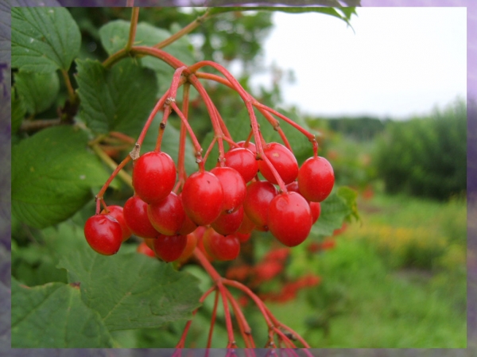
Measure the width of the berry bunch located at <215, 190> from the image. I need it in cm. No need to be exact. 5
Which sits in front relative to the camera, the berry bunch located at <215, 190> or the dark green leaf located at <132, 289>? berry bunch
